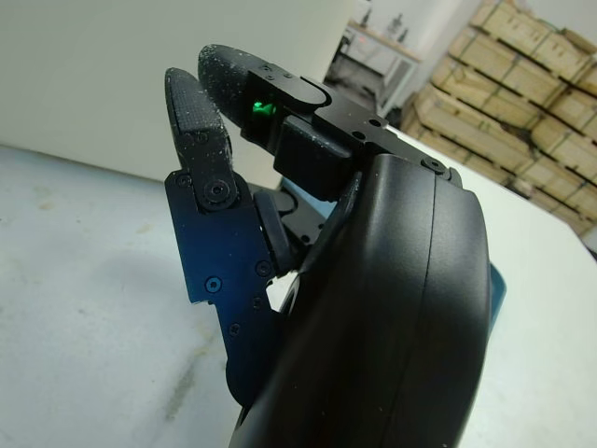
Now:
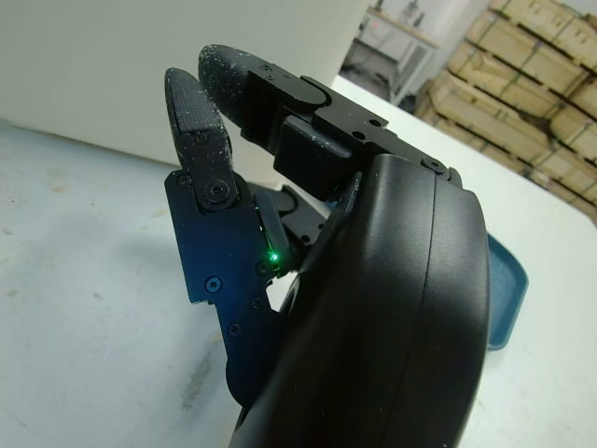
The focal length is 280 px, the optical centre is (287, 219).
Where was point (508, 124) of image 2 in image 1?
[491, 135]
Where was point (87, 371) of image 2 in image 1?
[71, 386]
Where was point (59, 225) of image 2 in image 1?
[45, 242]
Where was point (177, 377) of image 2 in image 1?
[160, 390]
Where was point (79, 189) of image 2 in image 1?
[66, 207]
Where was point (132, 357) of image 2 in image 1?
[116, 371]
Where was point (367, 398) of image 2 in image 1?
on the gripper
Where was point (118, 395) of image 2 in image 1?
[102, 408]
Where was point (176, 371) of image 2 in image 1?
[160, 384]
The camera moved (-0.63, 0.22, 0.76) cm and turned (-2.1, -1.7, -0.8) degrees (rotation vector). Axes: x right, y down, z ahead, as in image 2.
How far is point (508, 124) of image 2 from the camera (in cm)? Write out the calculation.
Match in image 1: (491, 135)
Lens distortion: small
Corrected for the turn = (491, 135) rotated by (2.1, 1.7, 0.8) degrees = (508, 125)
Parallax in y = 125 - 124 = 1 px, too small to triangulate
Estimated depth ≈ 237.2 cm
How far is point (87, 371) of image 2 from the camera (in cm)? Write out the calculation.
Match in image 1: (71, 386)
Lens distortion: small
Corrected for the turn = (71, 386) rotated by (2.1, 1.7, 0.8) degrees = (86, 366)
Parallax in y = 366 - 371 = -5 px, too small to triangulate
Estimated depth ≈ 11.7 cm
